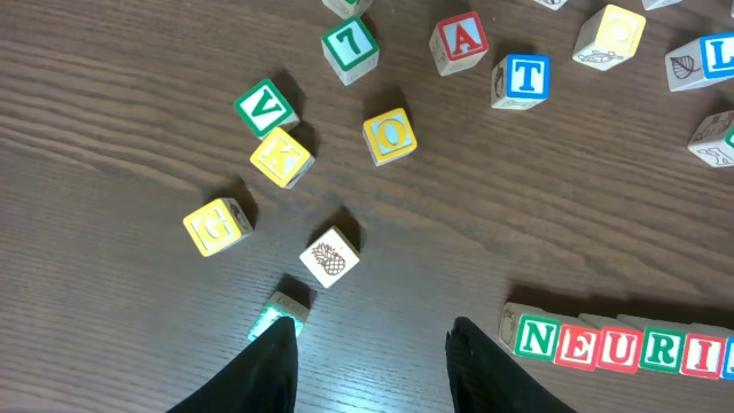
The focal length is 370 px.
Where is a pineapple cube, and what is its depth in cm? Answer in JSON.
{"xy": [330, 255], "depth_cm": 25.2}
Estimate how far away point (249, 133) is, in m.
0.279
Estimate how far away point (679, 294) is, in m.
0.292
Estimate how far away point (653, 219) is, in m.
0.290
